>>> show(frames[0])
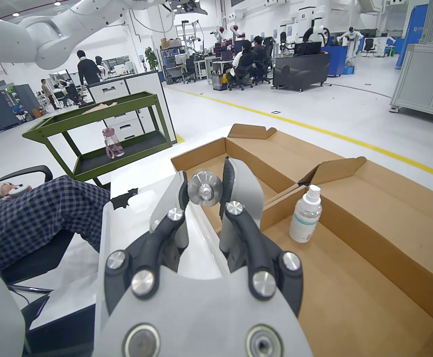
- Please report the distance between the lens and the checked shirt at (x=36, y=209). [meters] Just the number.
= 0.51
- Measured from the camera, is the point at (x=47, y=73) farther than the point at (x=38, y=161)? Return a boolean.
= true
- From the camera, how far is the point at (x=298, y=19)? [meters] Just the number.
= 3.08
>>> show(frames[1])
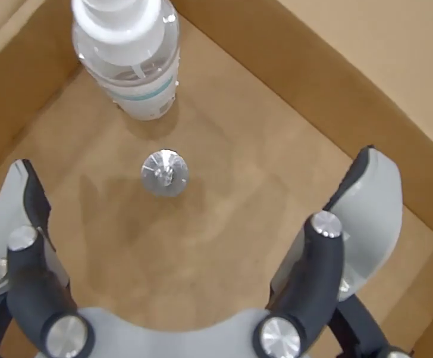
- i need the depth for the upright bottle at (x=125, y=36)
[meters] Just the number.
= 0.08
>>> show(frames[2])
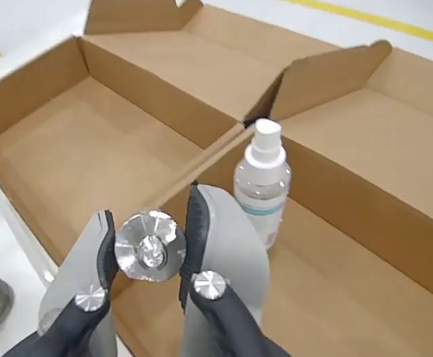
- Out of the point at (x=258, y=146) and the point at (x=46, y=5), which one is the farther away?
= point at (x=46, y=5)
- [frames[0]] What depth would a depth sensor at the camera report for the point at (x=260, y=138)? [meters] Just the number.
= 0.66
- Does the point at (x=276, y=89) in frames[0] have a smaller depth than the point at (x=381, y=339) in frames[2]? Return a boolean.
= false
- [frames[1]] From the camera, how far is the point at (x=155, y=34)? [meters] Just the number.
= 0.09
